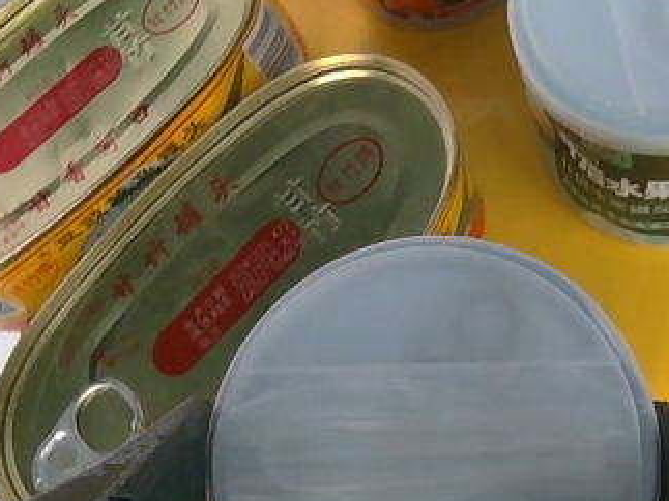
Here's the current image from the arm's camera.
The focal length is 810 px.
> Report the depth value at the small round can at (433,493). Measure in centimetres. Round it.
13 cm
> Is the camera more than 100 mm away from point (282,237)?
yep
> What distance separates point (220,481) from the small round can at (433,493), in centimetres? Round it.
3 cm
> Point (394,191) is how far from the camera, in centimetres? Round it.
20 cm
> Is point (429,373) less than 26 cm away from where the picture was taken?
yep
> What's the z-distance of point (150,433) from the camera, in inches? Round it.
5 in
